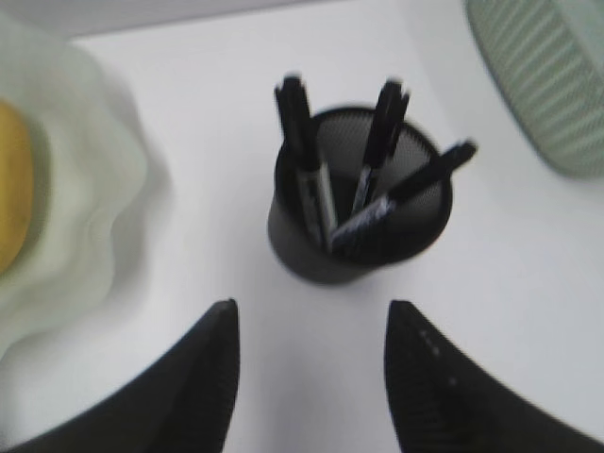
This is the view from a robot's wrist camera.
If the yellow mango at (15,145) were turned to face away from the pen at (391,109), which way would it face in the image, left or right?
Left.
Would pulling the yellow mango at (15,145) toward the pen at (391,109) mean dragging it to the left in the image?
No.
